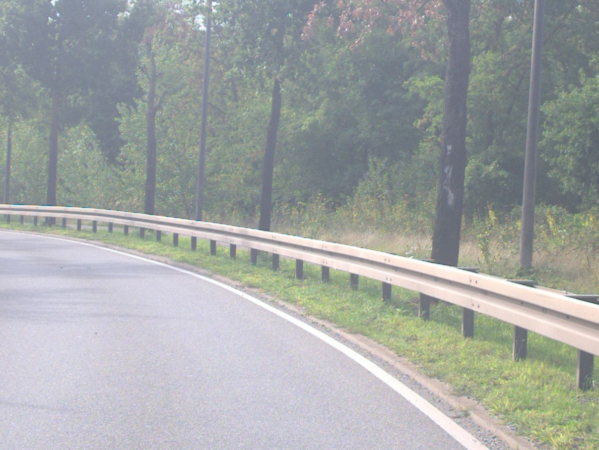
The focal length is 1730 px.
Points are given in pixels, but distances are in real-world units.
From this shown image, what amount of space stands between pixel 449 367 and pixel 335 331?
434 centimetres

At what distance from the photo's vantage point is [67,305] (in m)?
22.7

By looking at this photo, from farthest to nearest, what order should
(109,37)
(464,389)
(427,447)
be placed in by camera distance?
1. (109,37)
2. (464,389)
3. (427,447)

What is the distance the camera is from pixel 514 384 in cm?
1244

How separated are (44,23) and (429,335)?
3735 centimetres

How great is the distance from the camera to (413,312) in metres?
19.7

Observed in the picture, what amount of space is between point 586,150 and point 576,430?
36587 millimetres

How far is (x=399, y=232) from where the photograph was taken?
135 feet

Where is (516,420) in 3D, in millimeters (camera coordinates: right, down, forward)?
(1342, 1205, 10685)

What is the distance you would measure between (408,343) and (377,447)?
5603mm

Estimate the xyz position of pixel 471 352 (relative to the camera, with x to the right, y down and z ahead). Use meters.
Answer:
(1.47, 1.08, 14.75)

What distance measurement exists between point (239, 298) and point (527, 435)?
13.7m

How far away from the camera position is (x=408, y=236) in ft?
134

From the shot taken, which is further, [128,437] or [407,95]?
[407,95]

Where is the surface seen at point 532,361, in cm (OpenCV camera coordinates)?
(186, 108, 1375)

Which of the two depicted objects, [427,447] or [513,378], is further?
[513,378]

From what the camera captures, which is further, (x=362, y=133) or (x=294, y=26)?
(x=362, y=133)

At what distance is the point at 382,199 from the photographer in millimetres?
54006

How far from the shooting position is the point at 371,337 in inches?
667

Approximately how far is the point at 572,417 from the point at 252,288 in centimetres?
1494

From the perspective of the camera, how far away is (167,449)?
33.7 ft

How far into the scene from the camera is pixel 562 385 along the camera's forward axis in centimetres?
1229

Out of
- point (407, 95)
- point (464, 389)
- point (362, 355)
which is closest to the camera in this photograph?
point (464, 389)
